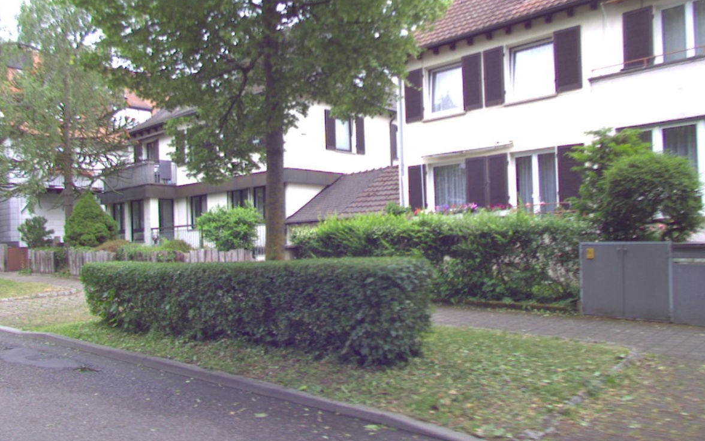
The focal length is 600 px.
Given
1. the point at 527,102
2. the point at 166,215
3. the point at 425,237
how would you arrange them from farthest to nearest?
the point at 166,215
the point at 527,102
the point at 425,237

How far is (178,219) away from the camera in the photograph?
86.1 feet

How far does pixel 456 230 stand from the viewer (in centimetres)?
1100

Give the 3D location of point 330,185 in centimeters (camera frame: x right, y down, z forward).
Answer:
(-84, -129, 2292)

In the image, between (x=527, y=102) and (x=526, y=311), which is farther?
(x=527, y=102)

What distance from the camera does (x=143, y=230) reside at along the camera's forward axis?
2562 centimetres

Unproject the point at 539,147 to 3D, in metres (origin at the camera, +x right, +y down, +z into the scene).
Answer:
(4.75, -1.79, 15.39)

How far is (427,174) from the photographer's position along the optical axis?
1760 cm

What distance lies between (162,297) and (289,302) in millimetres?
2486

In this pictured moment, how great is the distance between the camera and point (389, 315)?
236 inches

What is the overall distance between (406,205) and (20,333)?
11200 mm

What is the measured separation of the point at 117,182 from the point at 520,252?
19.5 metres

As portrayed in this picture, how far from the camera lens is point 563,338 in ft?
25.1

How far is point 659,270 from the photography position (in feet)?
28.3

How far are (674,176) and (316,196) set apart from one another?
49.9 ft

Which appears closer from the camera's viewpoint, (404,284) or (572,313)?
(404,284)

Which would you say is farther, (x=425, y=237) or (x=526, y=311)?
(x=425, y=237)

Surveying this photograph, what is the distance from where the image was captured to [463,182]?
17.4 m

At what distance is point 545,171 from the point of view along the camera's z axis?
15783 millimetres

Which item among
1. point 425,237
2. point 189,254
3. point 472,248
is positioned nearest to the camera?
point 472,248

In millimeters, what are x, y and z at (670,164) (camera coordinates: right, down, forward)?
(4521, -780, 8657)

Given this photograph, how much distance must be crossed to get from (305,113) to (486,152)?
31.4 ft

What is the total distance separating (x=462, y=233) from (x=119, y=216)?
21.7 metres
